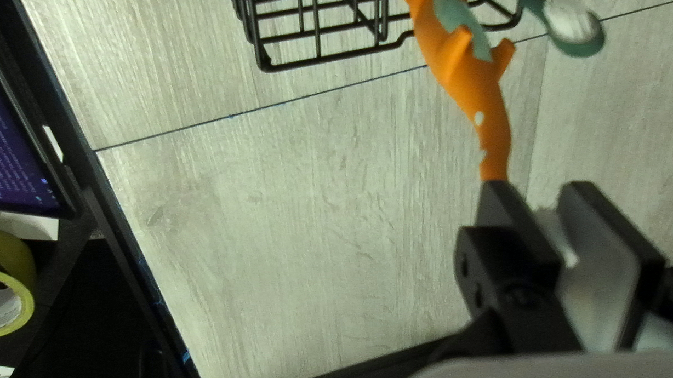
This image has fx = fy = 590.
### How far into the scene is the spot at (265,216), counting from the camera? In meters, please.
Somewhere near 0.432 m.

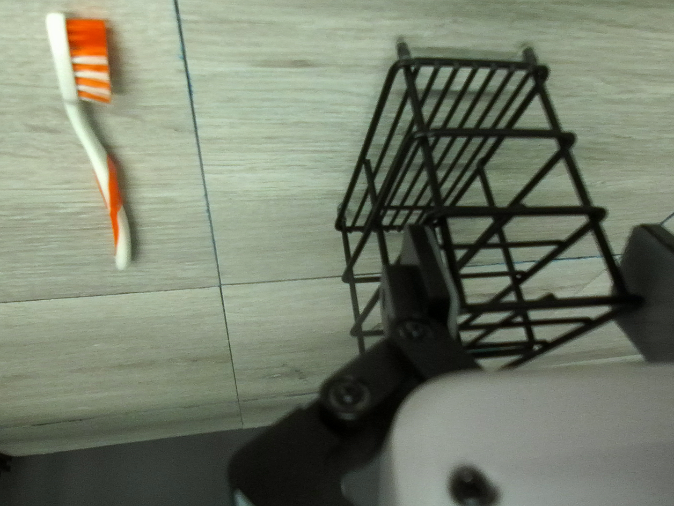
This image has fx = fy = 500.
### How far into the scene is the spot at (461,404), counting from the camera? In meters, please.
Somewhere near 0.079 m.

